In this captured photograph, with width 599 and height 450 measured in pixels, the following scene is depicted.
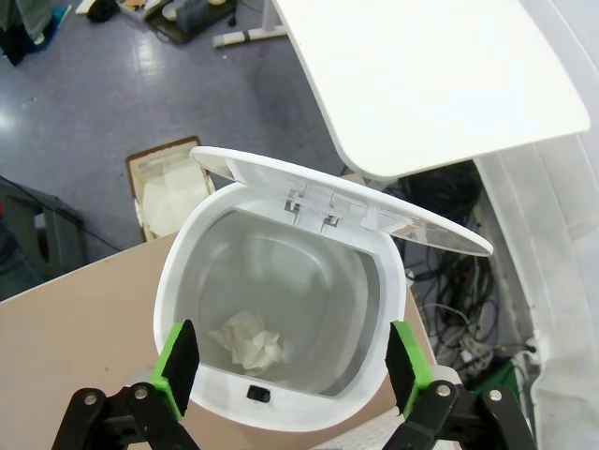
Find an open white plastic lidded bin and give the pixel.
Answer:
[282,281]

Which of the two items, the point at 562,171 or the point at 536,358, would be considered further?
the point at 536,358

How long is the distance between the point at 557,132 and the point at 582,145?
2.203 feet

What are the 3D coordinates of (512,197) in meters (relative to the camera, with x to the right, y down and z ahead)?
(0.899, -0.154, 1.243)

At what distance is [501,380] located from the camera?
1.09 meters

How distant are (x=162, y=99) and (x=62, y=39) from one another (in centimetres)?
74.2

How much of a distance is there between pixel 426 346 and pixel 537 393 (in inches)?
54.92

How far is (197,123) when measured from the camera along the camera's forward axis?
1.24 meters

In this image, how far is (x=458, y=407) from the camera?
8.4cm

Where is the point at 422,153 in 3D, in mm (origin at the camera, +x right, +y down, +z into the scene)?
(143, -94, 373)

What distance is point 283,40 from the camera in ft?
4.59

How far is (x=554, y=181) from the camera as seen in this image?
3.303 ft

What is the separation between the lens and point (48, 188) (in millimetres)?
1054

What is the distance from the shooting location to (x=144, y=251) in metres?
0.29

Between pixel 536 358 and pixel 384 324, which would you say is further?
pixel 536 358

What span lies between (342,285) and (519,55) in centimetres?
56.8

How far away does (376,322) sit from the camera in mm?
196

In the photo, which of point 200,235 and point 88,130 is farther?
point 88,130
